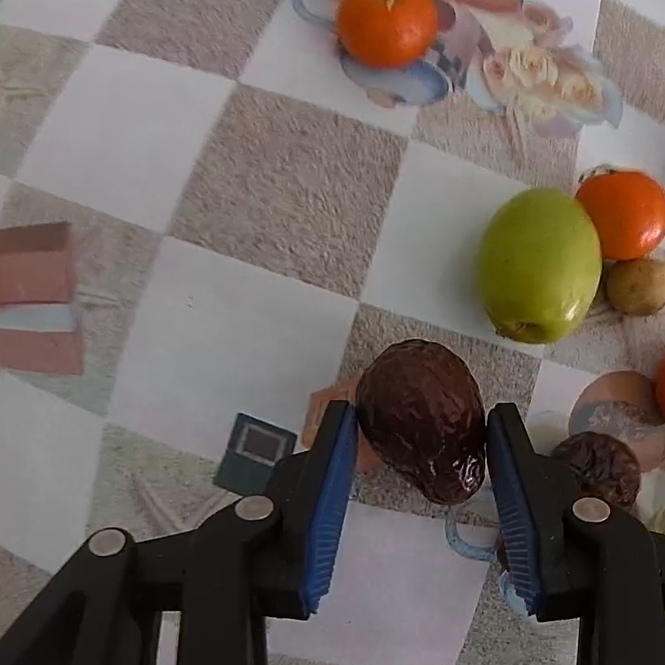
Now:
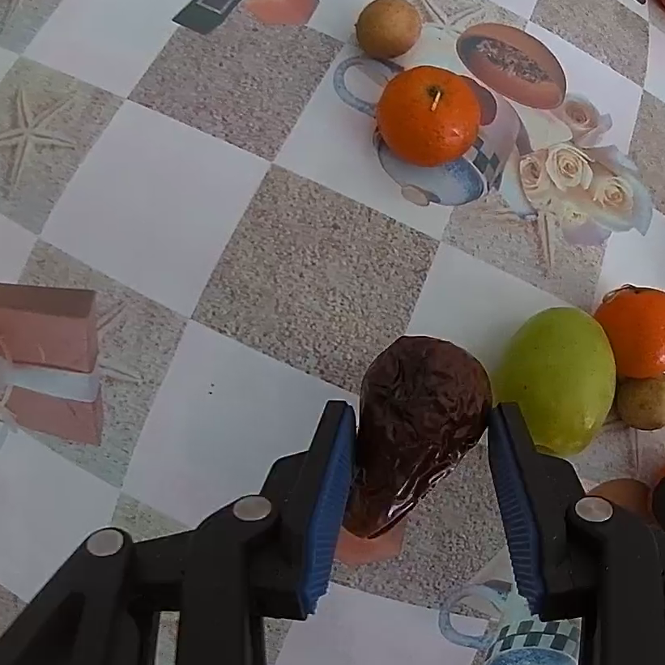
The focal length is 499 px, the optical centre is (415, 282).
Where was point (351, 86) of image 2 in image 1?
[310, 5]
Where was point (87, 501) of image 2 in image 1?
[73, 438]
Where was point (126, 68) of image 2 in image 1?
[90, 16]
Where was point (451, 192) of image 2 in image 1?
[416, 93]
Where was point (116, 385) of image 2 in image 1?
[95, 310]
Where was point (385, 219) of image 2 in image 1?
[353, 122]
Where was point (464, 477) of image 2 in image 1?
hidden
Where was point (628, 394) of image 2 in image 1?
[617, 278]
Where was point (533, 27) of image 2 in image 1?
out of view
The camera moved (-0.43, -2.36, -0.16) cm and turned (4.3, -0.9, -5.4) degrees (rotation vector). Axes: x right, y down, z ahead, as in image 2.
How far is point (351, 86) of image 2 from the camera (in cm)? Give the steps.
Match in image 1: (310, 5)
Lens distortion: too large to triangulate
Depth ≈ 18.6 cm
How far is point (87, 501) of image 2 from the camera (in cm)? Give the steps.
Match in image 1: (73, 438)
Lens distortion: too large to triangulate
Depth ≈ 12.6 cm
